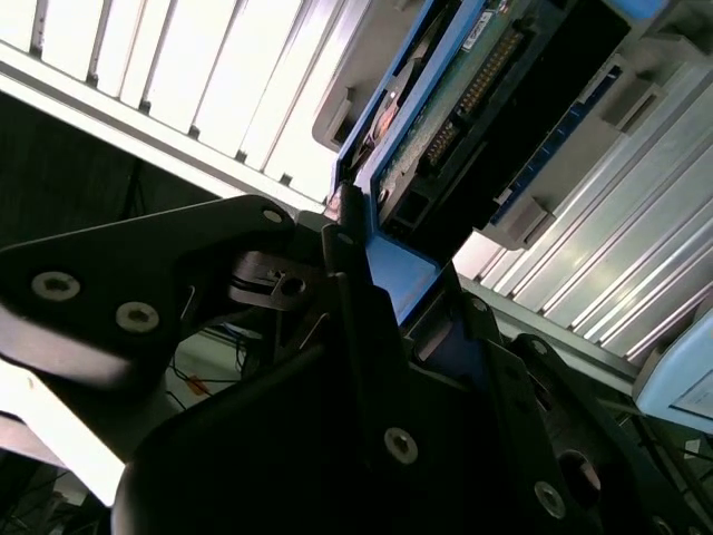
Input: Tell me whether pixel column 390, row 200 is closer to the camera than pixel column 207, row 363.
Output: Yes
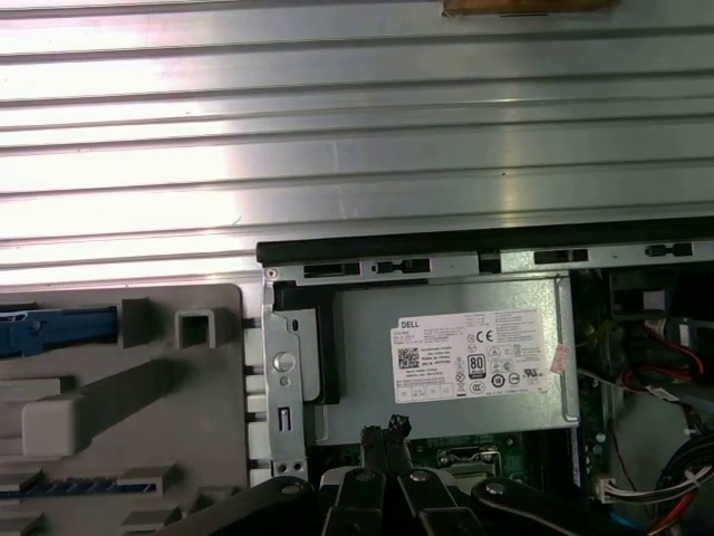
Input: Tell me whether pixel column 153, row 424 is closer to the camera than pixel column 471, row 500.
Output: No
